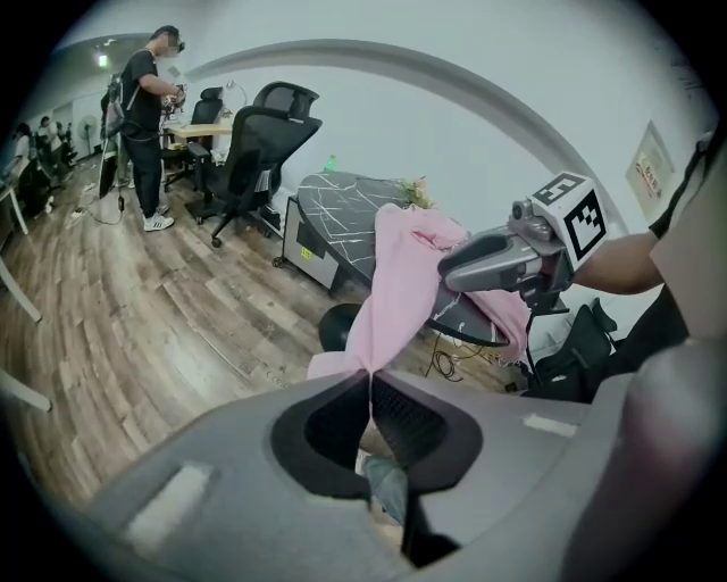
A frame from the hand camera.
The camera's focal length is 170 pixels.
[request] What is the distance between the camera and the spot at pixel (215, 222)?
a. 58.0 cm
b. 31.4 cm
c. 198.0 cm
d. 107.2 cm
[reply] d. 107.2 cm
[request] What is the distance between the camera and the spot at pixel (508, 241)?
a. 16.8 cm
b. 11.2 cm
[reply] a. 16.8 cm
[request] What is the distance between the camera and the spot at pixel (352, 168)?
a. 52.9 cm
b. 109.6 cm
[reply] b. 109.6 cm
